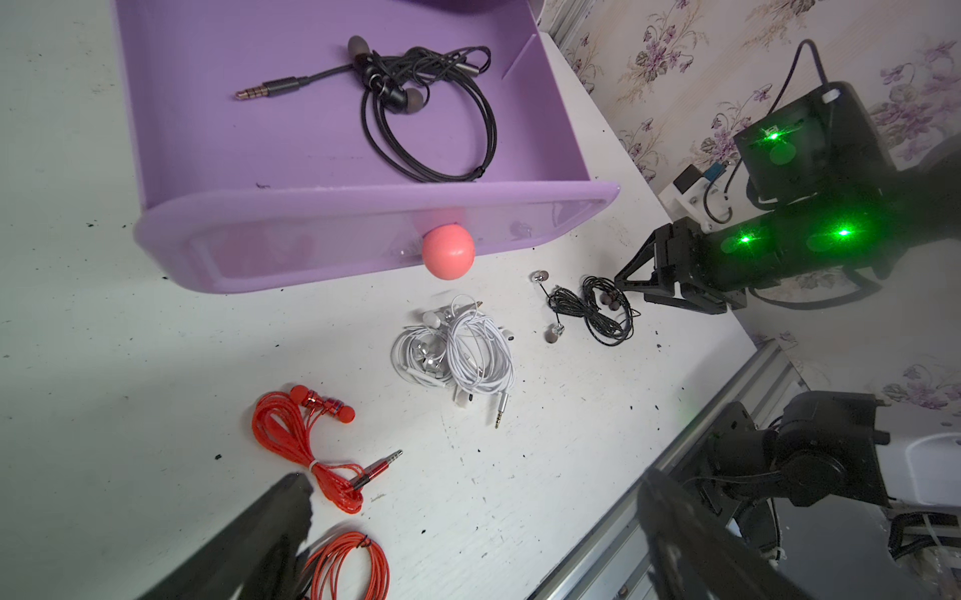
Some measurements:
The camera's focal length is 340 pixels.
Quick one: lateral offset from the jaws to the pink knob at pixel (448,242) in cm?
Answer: left by 1.1 cm
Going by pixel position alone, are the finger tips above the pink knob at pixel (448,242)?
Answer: no
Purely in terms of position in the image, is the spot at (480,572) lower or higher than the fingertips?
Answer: lower
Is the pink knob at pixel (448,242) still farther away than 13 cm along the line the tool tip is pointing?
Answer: no
